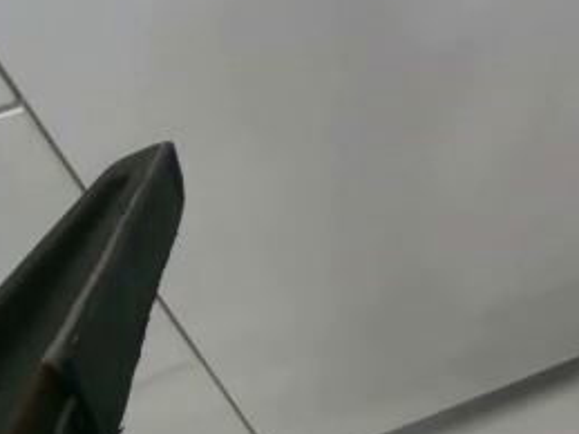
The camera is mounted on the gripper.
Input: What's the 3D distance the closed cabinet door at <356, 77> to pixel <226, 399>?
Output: 0.261 meters.
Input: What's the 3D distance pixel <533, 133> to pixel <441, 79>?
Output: 0.075 meters.
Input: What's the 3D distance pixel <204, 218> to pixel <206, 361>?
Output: 0.127 meters.
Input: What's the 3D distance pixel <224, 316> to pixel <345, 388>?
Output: 0.142 meters.
